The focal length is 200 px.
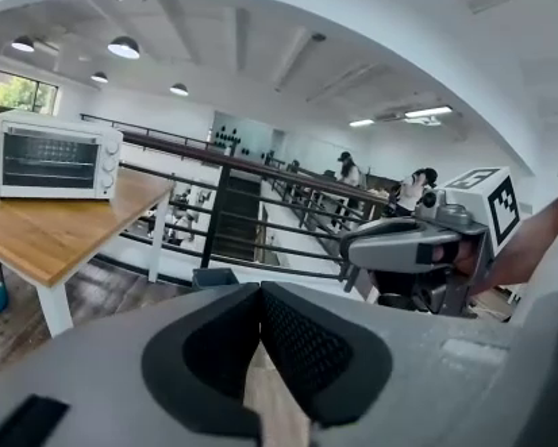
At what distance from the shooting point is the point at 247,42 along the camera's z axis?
11.030ft

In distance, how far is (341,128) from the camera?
635.0 cm

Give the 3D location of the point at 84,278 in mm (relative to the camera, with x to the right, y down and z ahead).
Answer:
(-1389, 486, 1145)

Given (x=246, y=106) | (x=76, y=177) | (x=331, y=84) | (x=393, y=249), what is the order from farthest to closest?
(x=246, y=106), (x=331, y=84), (x=76, y=177), (x=393, y=249)

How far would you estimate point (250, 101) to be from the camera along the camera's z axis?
17.461ft

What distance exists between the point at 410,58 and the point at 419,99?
3.481 meters

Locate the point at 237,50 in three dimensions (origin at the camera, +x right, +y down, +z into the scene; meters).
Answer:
(-0.962, -4.066, 3.657)

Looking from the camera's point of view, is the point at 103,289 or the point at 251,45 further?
the point at 251,45

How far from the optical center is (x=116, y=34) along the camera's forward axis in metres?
2.595

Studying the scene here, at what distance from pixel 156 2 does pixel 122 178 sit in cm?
388.6

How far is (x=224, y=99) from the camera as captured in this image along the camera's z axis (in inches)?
200.36

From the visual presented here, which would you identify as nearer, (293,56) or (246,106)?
(293,56)

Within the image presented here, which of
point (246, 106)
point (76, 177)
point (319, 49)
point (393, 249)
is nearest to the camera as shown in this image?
point (393, 249)

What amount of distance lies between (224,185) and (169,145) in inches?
18.75

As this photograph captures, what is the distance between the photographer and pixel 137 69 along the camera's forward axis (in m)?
3.958

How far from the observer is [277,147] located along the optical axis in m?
6.522

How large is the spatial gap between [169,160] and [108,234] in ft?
16.336

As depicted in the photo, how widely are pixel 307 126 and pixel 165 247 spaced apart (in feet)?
19.763

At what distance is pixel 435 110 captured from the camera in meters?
3.204

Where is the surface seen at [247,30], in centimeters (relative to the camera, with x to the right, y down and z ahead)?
(-58.2, -387.0, 292.5)

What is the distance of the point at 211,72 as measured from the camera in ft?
15.176

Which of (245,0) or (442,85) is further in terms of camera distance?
(442,85)

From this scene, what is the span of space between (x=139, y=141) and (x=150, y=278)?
3.379 ft
